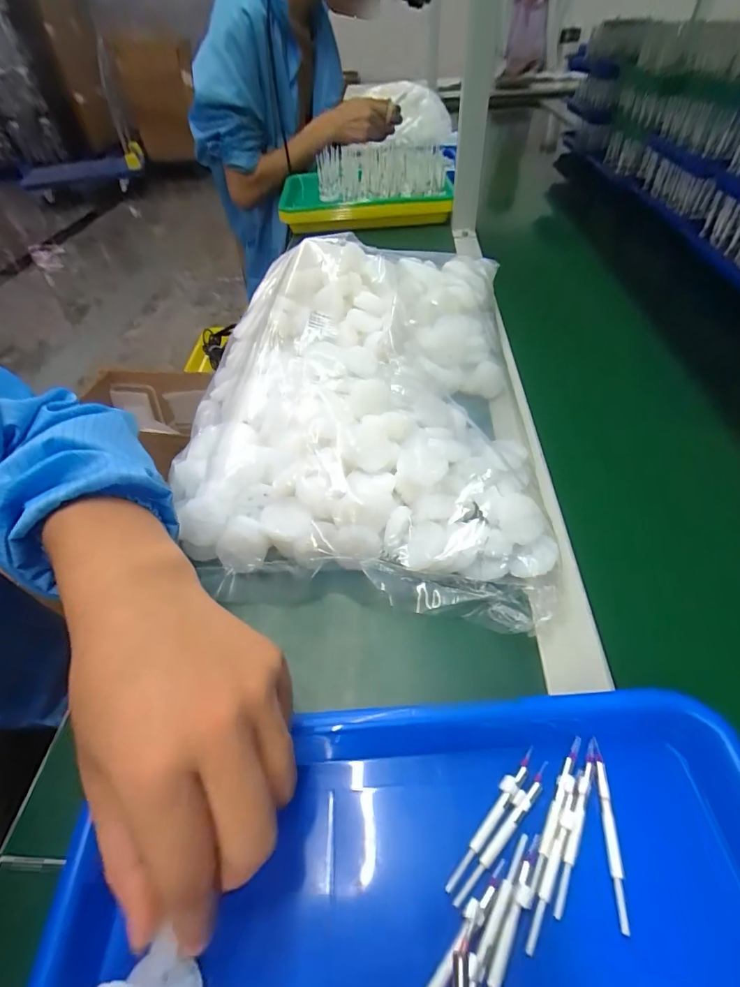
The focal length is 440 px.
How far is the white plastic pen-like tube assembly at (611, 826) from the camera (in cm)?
22.0
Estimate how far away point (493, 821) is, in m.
0.23
